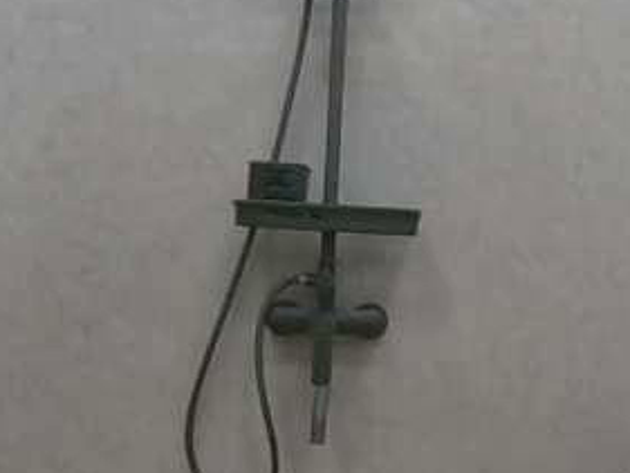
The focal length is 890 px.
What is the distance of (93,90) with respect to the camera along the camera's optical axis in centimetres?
148.8

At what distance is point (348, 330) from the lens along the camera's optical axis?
1.423m

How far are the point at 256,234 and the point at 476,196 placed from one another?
14.21 inches

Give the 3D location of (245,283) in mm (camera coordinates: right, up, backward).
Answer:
(-108, -78, -1466)

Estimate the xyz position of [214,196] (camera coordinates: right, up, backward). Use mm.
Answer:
(-156, 62, -1475)

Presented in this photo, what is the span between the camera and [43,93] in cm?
149.4

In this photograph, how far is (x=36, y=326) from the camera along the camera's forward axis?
1.496 m

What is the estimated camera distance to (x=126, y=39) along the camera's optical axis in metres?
1.483

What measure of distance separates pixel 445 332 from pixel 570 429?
27.2 cm

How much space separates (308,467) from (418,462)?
18.3 centimetres

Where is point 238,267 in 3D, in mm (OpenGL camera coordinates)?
(-118, -53, -1457)

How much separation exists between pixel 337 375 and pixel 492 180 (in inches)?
16.17

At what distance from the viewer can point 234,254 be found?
57.95 inches

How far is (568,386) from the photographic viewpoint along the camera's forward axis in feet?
4.698

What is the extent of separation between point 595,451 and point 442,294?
37.7 centimetres

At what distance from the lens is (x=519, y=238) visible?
1437mm

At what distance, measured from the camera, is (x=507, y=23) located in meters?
1.437

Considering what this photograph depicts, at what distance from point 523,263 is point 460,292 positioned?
0.378ft
